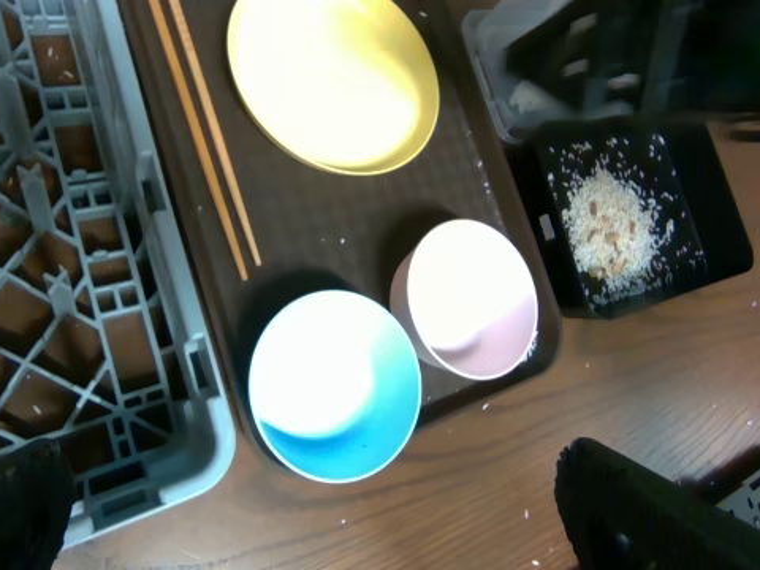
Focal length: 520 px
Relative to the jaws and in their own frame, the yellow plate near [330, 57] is two centimetres to the right, five centimetres up and forty centimetres forward.
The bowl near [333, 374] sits twenty-eight centimetres from the gripper's fingertips.
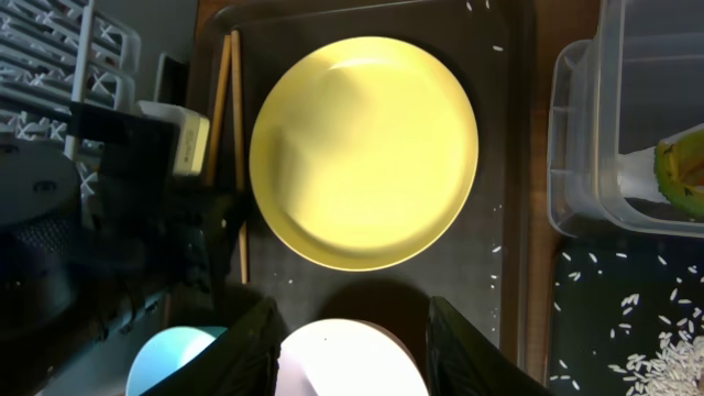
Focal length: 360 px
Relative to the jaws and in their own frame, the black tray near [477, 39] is ten centimetres to the right, seven centimetres up and twenty-three centimetres forward.
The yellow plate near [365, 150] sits twenty-one centimetres from the gripper's fingertips.
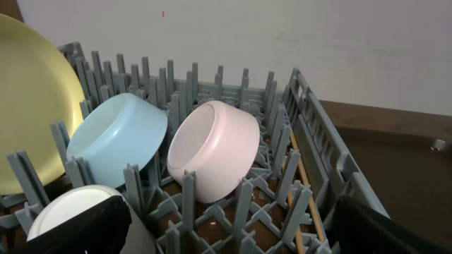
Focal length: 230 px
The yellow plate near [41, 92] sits thirty-one centimetres from the gripper's fingertips.
